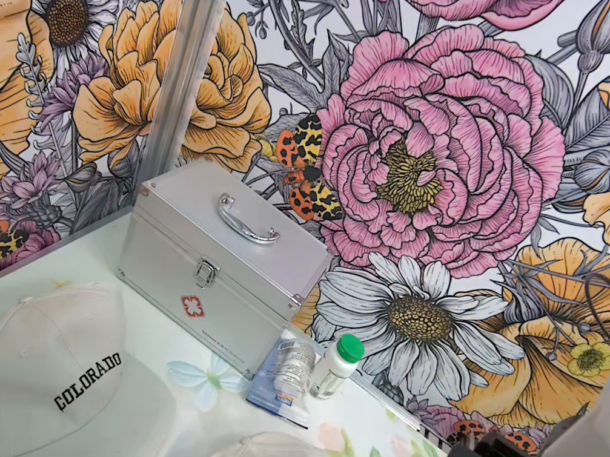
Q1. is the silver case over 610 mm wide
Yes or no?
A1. no

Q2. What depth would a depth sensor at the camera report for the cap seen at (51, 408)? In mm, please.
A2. 421 mm

